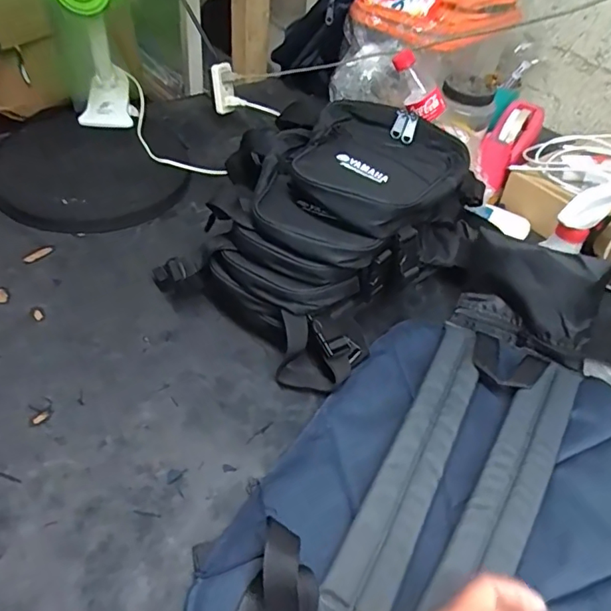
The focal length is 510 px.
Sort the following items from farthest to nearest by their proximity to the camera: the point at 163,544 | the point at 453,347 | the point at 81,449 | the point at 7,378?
the point at 453,347 > the point at 7,378 > the point at 81,449 > the point at 163,544

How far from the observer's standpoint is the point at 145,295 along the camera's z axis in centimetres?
63.5

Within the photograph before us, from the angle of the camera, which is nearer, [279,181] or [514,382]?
[514,382]

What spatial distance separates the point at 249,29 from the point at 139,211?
2.230 ft

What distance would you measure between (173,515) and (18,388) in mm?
213

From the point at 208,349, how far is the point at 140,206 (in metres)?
0.265

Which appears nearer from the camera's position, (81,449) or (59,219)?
(81,449)

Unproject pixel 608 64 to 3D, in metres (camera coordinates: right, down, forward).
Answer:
(0.598, -0.476, 1.014)

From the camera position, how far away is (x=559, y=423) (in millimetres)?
527

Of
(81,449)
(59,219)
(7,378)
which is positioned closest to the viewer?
(81,449)

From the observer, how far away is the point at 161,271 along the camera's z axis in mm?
627

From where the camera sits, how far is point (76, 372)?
0.536 metres

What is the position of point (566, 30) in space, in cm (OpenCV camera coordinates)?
(53.0, -55.8, 104.5)

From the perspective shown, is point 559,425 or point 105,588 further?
point 559,425

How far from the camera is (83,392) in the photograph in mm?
519

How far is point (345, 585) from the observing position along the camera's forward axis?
1.320 feet

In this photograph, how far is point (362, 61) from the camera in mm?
836

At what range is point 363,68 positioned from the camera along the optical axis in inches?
33.04

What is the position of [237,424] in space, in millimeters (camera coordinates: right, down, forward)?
(-68, 120, 516)

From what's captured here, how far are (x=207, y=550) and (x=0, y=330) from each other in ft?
1.121

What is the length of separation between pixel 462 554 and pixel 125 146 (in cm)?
72.8

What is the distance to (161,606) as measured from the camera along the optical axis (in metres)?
0.392

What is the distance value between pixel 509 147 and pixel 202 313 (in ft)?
1.828
